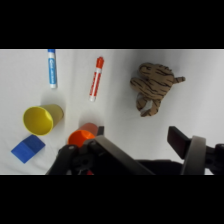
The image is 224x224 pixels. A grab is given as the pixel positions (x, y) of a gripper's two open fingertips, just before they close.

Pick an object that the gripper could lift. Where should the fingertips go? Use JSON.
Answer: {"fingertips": [[90, 78], [103, 81]]}

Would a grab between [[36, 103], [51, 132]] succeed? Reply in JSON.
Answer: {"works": true}

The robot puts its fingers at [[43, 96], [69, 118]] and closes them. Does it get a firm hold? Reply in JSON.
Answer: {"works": false, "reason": "slips"}

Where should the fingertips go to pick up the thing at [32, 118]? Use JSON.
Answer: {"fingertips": [[35, 103], [53, 132]]}

